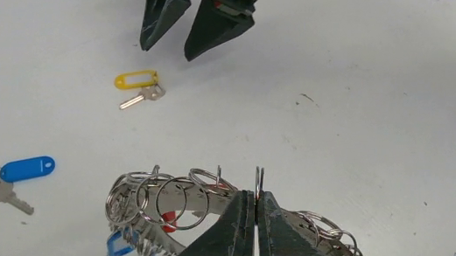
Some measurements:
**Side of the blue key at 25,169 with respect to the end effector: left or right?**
Confirmed: left.

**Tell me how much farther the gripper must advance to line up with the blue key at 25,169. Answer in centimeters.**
That'd be 14 cm.

